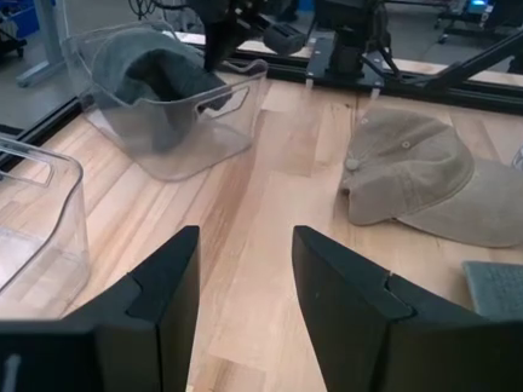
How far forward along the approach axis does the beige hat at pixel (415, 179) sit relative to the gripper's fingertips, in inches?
10.3
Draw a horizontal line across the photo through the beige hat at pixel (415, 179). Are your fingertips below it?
yes
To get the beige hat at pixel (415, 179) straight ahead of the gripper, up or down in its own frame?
down
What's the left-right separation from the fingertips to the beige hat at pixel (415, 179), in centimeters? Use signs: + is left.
-18.7
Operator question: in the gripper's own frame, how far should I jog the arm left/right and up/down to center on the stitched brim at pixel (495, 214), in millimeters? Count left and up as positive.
(-265, -107)
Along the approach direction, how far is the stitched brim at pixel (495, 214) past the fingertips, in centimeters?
24.8
